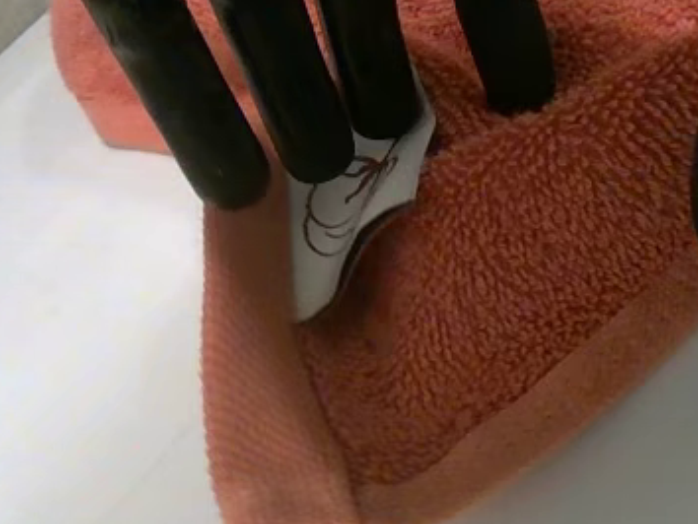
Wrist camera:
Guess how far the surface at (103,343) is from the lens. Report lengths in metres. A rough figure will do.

0.32 m, roughly.

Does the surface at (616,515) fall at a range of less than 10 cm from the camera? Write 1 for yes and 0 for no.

0

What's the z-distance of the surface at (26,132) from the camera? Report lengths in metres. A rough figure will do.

Depth: 0.48 m.

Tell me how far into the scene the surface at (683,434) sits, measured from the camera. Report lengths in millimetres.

185 mm, roughly.

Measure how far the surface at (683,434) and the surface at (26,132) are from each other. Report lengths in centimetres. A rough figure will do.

That's roughly 42 cm.

